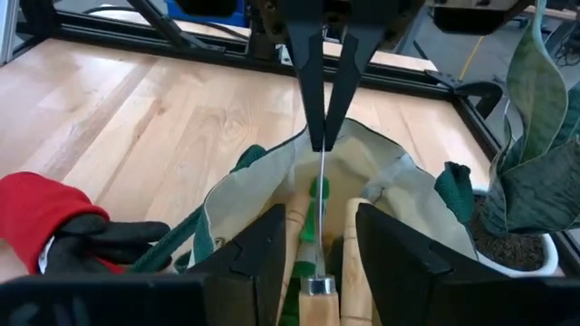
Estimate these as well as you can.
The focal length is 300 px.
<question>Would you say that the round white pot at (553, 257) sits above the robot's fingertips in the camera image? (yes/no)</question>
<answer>No.</answer>
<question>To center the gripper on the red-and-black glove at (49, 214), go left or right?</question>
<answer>Left.</answer>
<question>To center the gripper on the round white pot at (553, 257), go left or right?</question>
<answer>Right.</answer>
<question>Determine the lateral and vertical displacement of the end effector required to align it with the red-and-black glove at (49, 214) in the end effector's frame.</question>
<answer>7.2 inches to the left, 2.0 inches down.</answer>
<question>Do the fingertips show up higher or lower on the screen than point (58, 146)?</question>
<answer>Lower.</answer>
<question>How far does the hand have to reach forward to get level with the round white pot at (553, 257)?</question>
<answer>3.8 inches.</answer>
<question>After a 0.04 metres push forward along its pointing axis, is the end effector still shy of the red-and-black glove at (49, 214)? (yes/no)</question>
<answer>Yes.</answer>
